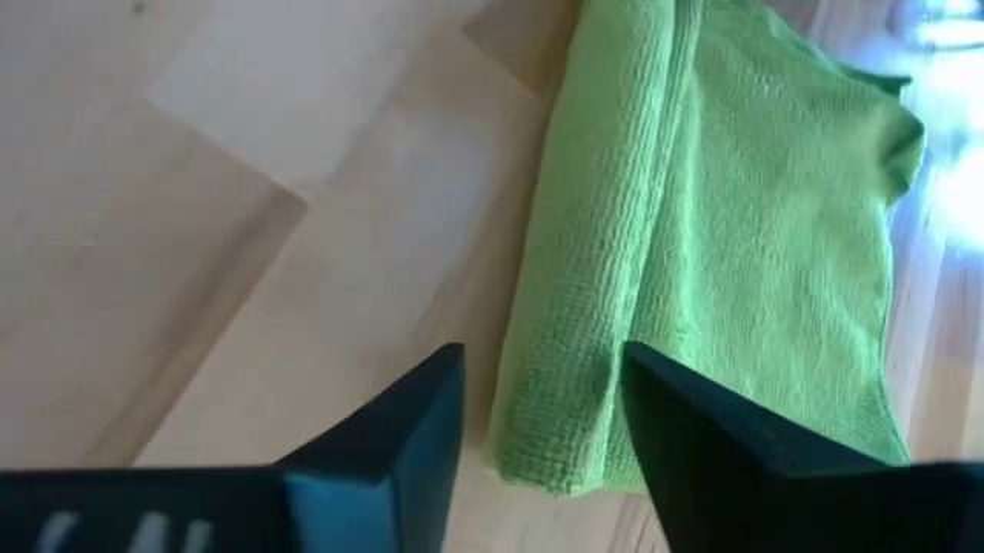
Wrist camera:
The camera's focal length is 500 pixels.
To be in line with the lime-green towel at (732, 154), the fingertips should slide 8 cm right.
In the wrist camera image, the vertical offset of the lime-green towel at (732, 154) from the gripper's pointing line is 3 cm up.
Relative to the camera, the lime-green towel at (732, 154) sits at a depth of 19 cm.
